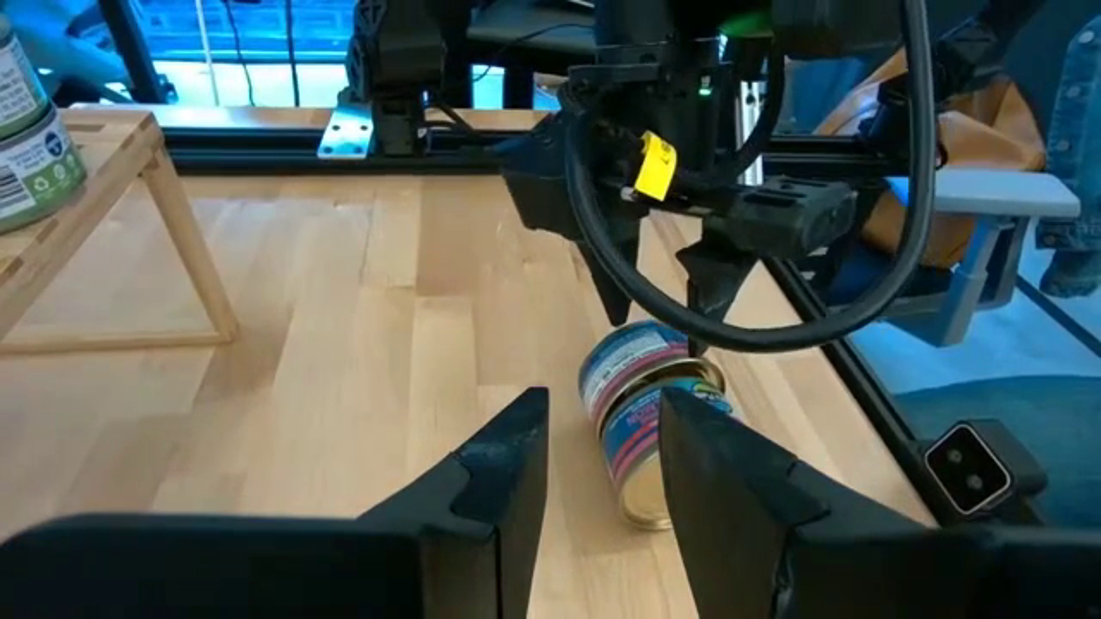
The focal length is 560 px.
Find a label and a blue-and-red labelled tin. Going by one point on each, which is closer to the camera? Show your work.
Label: pixel (659, 162), depth ≈ 22.2 cm
Blue-and-red labelled tin: pixel (640, 355), depth ≈ 31.8 cm
Compare the depths: 22.2 < 31.8
Answer: label
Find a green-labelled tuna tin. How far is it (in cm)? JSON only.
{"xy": [43, 172], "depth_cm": 22.1}
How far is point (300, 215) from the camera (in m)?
0.53
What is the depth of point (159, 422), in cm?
35.0
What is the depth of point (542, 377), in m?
0.40
